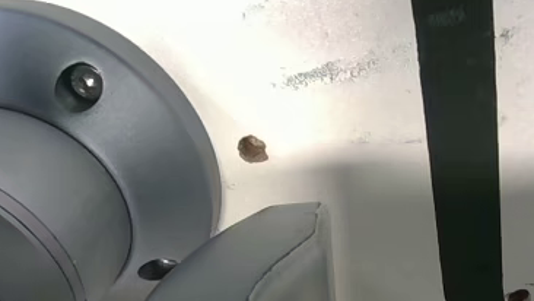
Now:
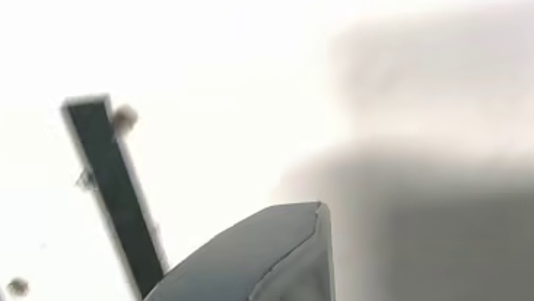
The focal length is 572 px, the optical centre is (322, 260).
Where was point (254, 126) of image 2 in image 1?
out of view
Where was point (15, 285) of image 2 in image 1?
[246, 146]
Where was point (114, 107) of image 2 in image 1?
out of view
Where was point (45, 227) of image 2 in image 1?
[311, 43]
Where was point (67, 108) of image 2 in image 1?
out of view
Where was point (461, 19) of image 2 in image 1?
out of view
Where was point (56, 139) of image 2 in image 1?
out of view
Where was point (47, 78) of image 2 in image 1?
out of view
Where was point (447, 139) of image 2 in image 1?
out of view
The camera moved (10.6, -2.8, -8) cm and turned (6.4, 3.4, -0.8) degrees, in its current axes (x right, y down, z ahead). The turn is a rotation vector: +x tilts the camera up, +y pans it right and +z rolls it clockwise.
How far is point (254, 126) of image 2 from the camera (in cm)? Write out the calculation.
Same point in image 1: out of view, so can't triangulate
Depth by eye ≈ 21.4 cm
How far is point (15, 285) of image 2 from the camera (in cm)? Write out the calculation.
Same point in image 1: (246, 146)
Lens distortion: small
Corrected for the turn = (246, 146) rotated by (-6.4, -3.4, 0.8) degrees = (214, 209)
Parallax in x = 214 - 15 = 199 px
Pixels from centre = 214 - 322 = -108 px
Depth = (focal length × move right - pixels from centre × move ahead) / parallax = (572 × 10.6 - (-108) × (-8)) / 199 = (6063.2 - 864) / 199 = 5199.2 / 199 = 26.1 cm
